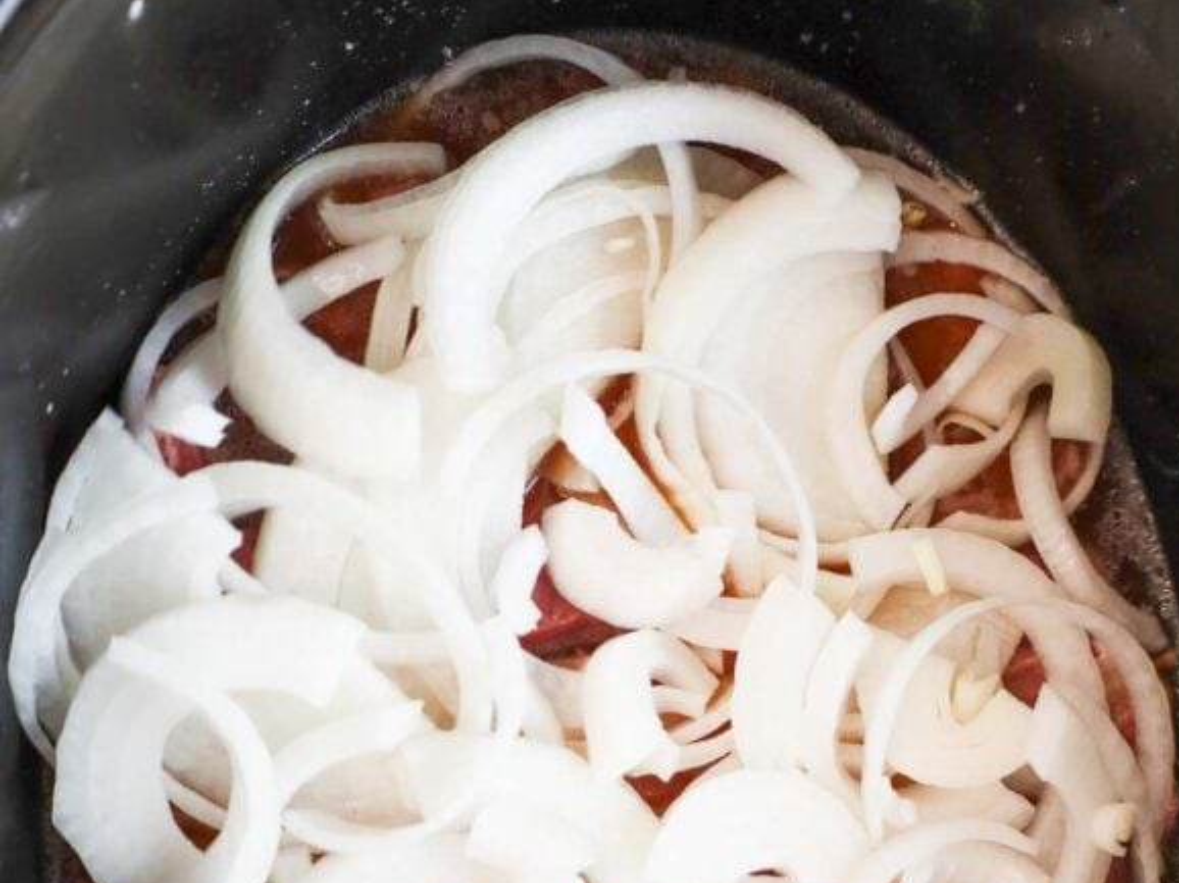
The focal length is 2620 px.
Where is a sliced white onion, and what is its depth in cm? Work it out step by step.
Pixel: (574, 153)
Edge pixels: (423, 284), (778, 105)
Apparent size = √((778 - 423)² + (284 - 105)²) = 398 px
Actual size ≈ 6.3 cm
Depth = focal length × actual size / apparent size = 2620 × 6.3 / 398 = 41.5 cm
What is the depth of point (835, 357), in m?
0.428
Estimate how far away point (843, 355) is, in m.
0.427
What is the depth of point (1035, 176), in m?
0.437
